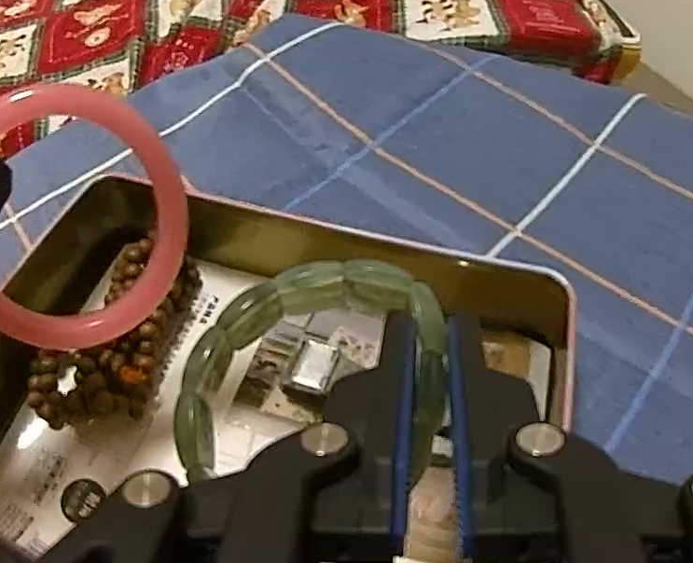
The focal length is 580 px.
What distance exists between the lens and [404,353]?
10.5 centimetres

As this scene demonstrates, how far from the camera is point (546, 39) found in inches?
17.32

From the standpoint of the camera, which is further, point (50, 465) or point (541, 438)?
point (50, 465)

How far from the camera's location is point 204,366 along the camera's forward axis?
13.2cm

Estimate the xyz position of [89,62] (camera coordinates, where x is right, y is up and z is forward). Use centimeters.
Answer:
(-20.1, 15.6, 38.0)

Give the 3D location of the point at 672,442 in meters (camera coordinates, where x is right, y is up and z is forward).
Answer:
(0.126, -0.070, 0.195)

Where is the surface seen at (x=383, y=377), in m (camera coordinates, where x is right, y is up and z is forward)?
(0.006, -0.017, 0.098)

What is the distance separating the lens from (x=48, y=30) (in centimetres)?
40.2

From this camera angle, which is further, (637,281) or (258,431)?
(637,281)

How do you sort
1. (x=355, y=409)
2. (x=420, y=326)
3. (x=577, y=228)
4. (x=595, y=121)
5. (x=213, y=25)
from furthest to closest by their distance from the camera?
1. (x=213, y=25)
2. (x=595, y=121)
3. (x=577, y=228)
4. (x=420, y=326)
5. (x=355, y=409)

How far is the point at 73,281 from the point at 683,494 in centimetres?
23.6

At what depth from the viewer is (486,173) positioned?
29.6 cm

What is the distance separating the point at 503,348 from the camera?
0.223m

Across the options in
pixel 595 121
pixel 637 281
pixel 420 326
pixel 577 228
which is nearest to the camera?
pixel 420 326

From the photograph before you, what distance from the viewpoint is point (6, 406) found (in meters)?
0.201

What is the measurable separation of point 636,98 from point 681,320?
0.589 feet

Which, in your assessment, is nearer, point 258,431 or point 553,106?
point 258,431

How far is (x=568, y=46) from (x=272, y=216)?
14.80 inches

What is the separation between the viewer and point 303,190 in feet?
0.962

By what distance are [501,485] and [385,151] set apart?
252 millimetres

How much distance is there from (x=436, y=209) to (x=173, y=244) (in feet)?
0.502

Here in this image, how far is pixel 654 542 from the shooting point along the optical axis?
0.062 metres

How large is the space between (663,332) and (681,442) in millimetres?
56
